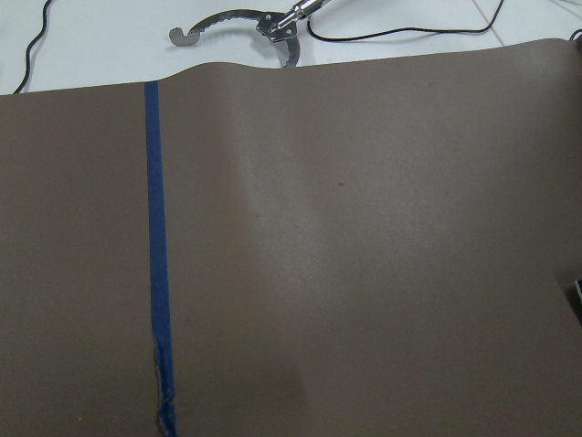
The surface at column 441, row 308 lies at roughly 245 millimeters from the camera.
The surface at column 462, row 162 appears at a camera distance of 301 millimeters.
In terms of distance to the camera, between the surface at column 358, row 333 and the surface at column 43, row 98 the larger belongs to the surface at column 43, row 98.
A straight line from the surface at column 342, row 390 to the surface at column 313, row 113 would be 195 millimeters long.
